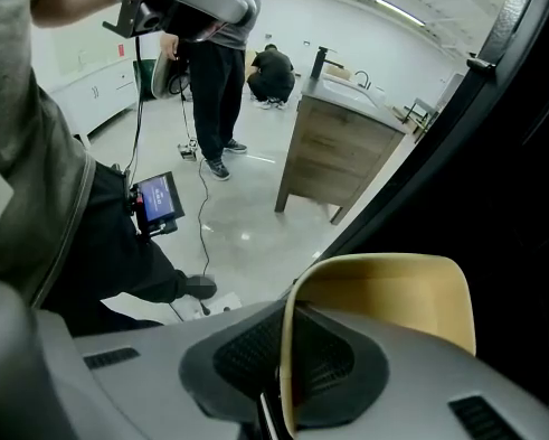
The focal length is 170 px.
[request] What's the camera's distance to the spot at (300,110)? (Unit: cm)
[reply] around 60.2 centimeters
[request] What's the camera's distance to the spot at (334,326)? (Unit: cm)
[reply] around 7.1 centimeters
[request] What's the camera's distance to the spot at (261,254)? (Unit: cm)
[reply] around 97.4 centimeters
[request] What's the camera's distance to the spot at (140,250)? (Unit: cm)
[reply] around 32.3 centimeters
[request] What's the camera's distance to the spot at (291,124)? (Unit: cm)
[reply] around 189.5 centimeters
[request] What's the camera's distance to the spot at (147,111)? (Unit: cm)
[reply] around 171.3 centimeters
